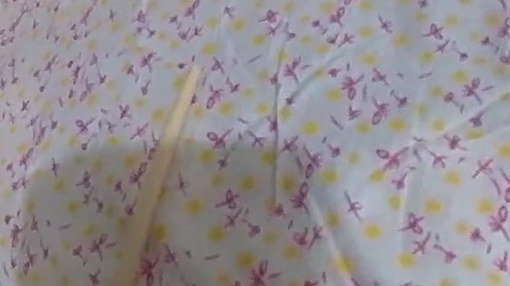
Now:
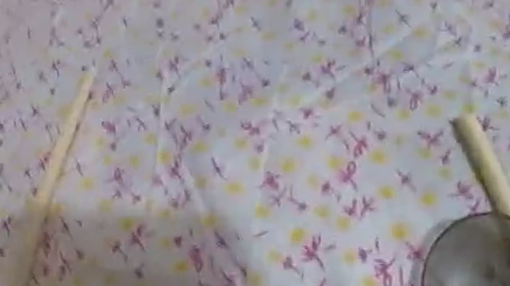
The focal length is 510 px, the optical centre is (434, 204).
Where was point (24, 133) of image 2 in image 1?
[111, 138]
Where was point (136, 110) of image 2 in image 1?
[248, 122]
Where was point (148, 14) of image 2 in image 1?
[256, 4]
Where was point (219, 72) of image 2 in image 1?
[346, 83]
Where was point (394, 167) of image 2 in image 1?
out of view
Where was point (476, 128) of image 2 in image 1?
out of view
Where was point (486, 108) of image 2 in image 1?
out of view
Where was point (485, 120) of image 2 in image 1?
out of view
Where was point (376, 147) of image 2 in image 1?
out of view
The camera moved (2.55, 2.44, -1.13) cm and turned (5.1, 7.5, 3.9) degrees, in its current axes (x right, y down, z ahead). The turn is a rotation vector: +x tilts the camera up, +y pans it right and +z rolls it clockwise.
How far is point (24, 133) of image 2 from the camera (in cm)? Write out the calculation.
Match in image 1: (111, 138)
Lens distortion: too large to triangulate
Depth by eye: about 14.0 cm
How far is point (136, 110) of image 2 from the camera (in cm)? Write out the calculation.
Match in image 1: (248, 122)
Lens distortion: too large to triangulate
Depth by eye: about 14.9 cm
